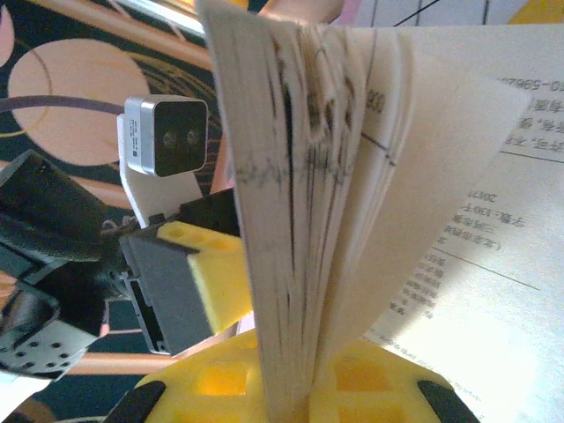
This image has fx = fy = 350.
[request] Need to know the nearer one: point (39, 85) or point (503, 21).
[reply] Point (503, 21)
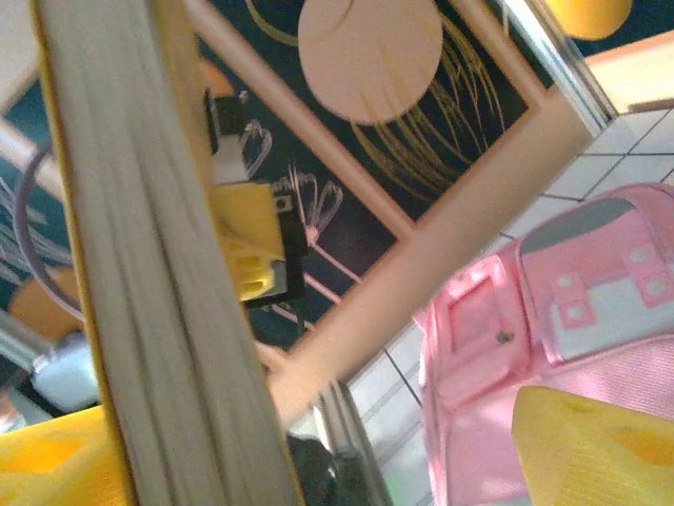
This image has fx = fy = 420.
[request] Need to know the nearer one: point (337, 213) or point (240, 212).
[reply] Point (240, 212)
